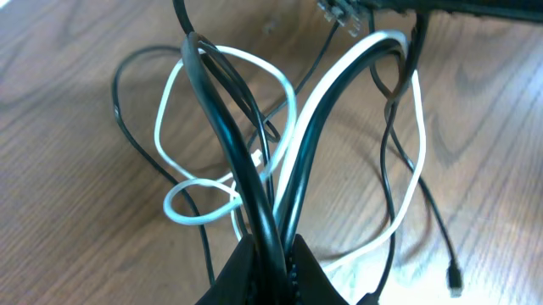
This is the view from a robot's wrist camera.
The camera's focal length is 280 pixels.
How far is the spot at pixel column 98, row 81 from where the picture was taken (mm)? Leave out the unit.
322
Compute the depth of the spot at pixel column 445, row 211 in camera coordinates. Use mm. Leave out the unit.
282
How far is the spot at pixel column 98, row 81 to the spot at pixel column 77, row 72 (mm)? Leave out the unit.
31
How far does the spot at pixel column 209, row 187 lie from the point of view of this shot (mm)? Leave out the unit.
287
